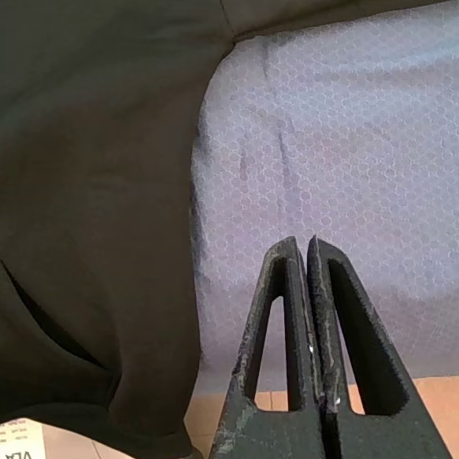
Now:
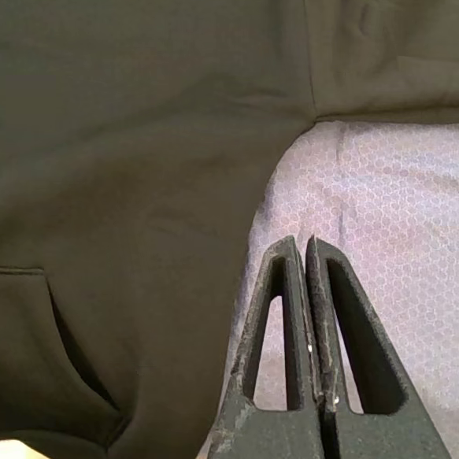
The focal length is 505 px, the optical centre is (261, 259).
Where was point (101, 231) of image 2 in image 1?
[42, 200]
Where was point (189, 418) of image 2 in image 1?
[175, 362]
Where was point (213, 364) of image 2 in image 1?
[184, 306]
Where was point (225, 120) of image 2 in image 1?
[140, 59]
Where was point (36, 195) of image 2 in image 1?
out of view
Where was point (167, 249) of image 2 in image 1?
[112, 205]
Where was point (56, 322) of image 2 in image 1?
[23, 300]
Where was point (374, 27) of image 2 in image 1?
out of view
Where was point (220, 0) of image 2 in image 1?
out of view
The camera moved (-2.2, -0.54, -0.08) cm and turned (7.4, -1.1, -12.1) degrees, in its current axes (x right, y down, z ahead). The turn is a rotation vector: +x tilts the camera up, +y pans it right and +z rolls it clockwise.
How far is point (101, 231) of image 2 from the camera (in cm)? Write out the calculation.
Same point in image 1: (42, 200)
Lens distortion: small
Without the rotation = (42, 200) rotated by (-7.4, 1.1, 12.1) degrees = (66, 223)
Shift in x = 66 - 101 = -35 px
Pixels from centre = 66 - 261 = -195 px
Depth = (focal length * move right - pixels from centre * move ahead) / shift = (505 * (-2.2) - (-195) * (-0.08)) / (-35) = (-1111 - 15.6) / (-35) = -1126.6 / (-35) = 32.2 cm
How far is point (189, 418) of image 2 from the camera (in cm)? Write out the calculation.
Same point in image 1: (175, 362)
Lens distortion: small
Without the rotation = (175, 362) rotated by (-7.4, 1.1, 12.1) degrees = (155, 411)
Shift in x = 155 - 189 = -34 px
Pixels from centre = 155 - 261 = -106 px
Depth = (focal length * move right - pixels from centre * move ahead) / shift = (505 * (-2.2) - (-106) * (-0.08)) / (-34) = (-1111 - 8.48) / (-34) = -1119.48 / (-34) = 32.9 cm
